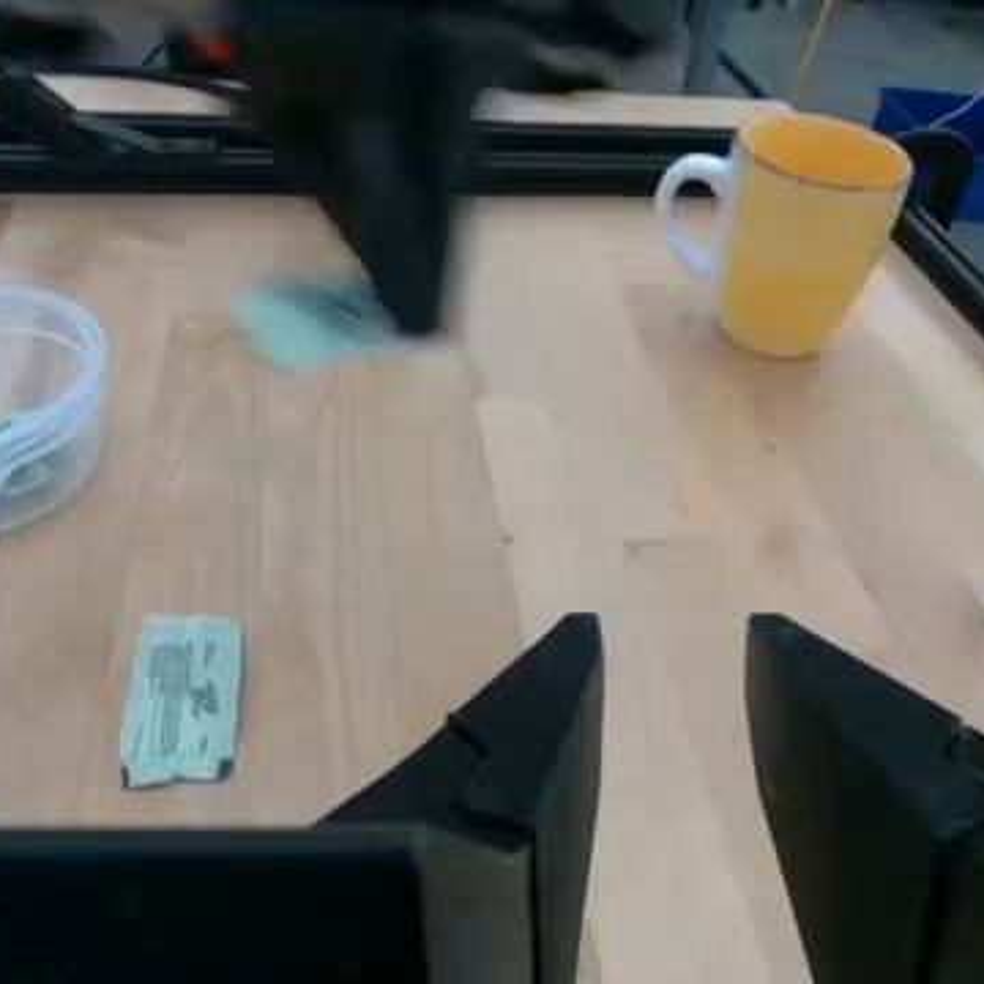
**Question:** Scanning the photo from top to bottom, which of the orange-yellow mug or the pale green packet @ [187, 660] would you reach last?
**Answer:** The pale green packet.

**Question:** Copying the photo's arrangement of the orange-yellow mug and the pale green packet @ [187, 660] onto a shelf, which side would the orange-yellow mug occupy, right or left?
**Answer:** Right.

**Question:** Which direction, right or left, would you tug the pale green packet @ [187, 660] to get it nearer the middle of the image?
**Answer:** Right.

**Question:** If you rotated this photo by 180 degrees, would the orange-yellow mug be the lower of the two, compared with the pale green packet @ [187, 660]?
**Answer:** Yes.

